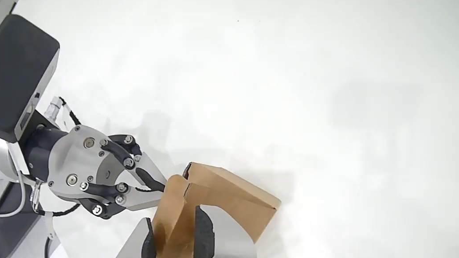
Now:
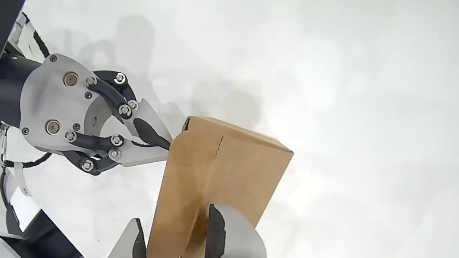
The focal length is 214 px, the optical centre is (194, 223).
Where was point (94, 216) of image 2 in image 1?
out of view
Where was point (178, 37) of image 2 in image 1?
[187, 123]
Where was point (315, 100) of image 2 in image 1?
[302, 163]
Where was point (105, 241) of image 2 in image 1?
out of view
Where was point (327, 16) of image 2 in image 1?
[304, 97]
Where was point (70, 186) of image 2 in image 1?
[94, 240]
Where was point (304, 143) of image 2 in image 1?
[297, 200]
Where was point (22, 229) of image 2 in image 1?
out of view
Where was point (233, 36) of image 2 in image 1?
[228, 120]
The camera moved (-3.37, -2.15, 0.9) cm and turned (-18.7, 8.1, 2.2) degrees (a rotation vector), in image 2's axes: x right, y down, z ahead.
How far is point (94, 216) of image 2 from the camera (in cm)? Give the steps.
In image 1: out of view, so can't triangulate
Depth by eye ≈ 32.1 cm
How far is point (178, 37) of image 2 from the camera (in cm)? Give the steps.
In image 1: (187, 123)
Lens distortion: too large to triangulate
Depth by eye ≈ 19.8 cm
